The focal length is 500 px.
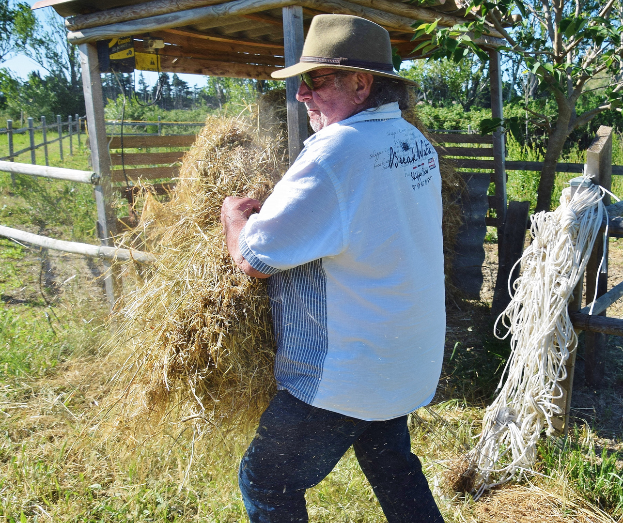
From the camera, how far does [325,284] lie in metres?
1.58

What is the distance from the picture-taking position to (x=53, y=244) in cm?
413

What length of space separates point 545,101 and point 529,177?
7.17m

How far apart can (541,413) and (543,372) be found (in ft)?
0.80

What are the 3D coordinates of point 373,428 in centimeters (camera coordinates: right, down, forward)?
(23, 62, 186)

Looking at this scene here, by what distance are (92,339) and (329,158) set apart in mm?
3205

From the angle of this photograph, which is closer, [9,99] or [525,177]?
[525,177]

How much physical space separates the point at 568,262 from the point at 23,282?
5352 millimetres

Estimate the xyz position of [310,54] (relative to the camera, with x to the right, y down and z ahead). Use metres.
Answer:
(0.00, -0.68, 1.65)

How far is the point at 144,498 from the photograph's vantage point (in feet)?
8.45

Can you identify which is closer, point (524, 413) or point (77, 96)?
point (524, 413)

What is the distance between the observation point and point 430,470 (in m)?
2.74

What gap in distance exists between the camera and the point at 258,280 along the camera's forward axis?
199cm

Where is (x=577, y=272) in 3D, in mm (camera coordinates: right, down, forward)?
(1345, 55, 2537)

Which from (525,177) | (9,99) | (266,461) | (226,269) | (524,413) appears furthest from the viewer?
(9,99)

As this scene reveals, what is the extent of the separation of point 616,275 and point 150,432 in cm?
542

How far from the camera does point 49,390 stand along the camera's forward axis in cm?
346

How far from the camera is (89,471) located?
2.77 meters

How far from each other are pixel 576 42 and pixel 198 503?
3.86m

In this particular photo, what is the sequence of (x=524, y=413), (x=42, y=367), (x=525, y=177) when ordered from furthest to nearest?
(x=525, y=177) → (x=42, y=367) → (x=524, y=413)

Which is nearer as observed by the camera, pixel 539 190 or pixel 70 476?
pixel 70 476

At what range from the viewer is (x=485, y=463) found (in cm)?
267

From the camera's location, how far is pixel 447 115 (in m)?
14.7
